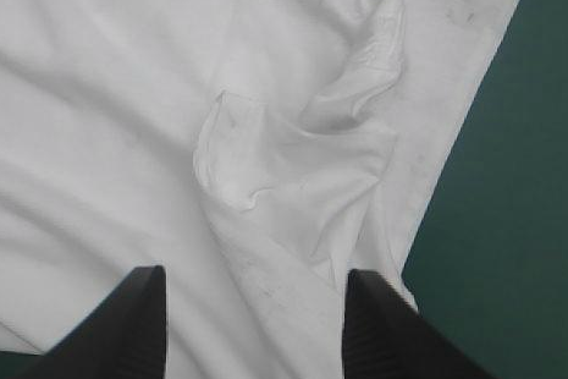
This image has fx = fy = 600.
the raised pucker located at column 346, row 97 L/R: Right
the raised pucker located at column 346, row 97 distance along gripper axis: 0.168 metres
